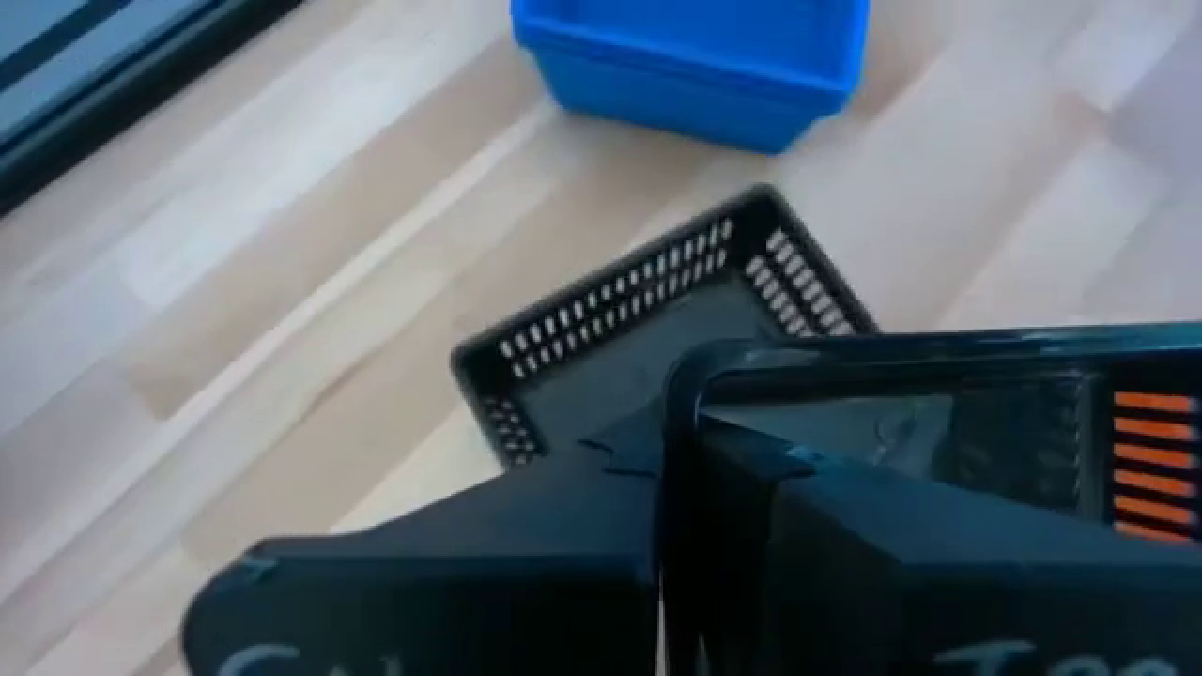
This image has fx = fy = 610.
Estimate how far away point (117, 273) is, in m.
0.298
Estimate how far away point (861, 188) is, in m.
0.336
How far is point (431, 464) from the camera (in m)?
0.278
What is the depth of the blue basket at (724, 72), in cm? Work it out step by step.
True span ≈ 14.8 cm
Opposite edges: (543, 76), (859, 76)
Apparent span = 859 - 543 = 316 px
Distance from the camera = focal length × true span / apparent span = 610 × 14.8 / 316 = 28.6 cm
